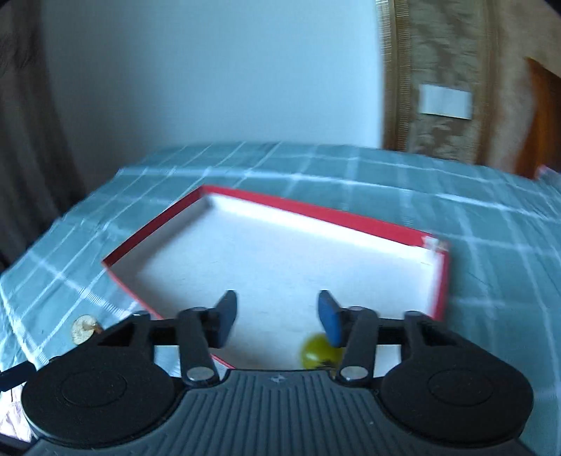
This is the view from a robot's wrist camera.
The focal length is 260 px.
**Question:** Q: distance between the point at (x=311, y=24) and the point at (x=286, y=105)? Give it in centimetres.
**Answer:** 27.5 centimetres

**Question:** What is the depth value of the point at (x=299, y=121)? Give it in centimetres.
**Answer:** 76.2 centimetres

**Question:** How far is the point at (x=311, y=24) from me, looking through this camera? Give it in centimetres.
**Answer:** 57.2 centimetres

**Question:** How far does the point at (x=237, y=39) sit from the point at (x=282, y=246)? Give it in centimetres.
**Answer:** 69.1 centimetres

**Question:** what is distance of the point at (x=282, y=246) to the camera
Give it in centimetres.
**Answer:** 28.7 centimetres

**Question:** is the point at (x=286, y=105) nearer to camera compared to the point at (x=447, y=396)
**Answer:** no

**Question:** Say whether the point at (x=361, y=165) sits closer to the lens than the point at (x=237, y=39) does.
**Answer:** yes

